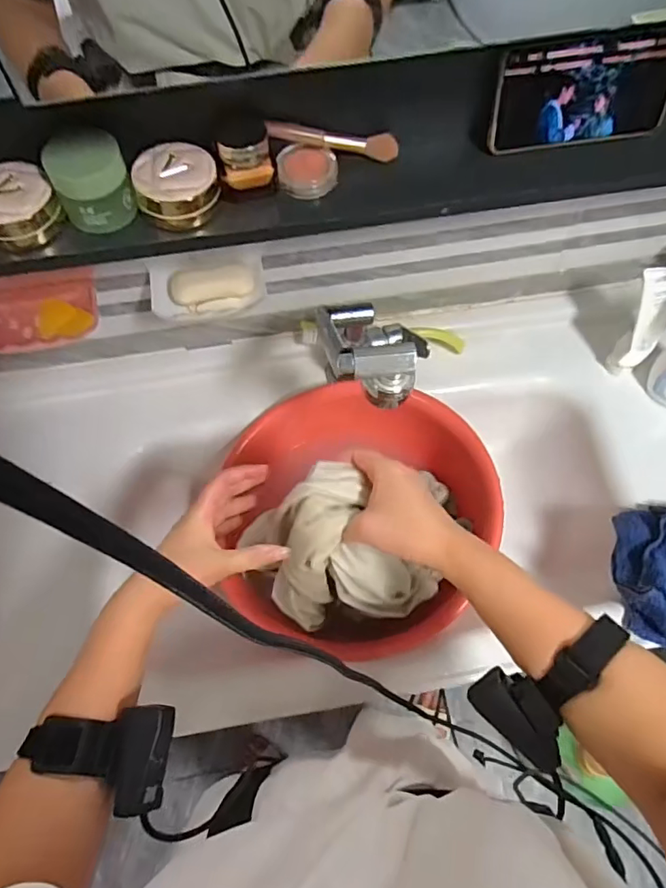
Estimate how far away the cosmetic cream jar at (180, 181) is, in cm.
47.6
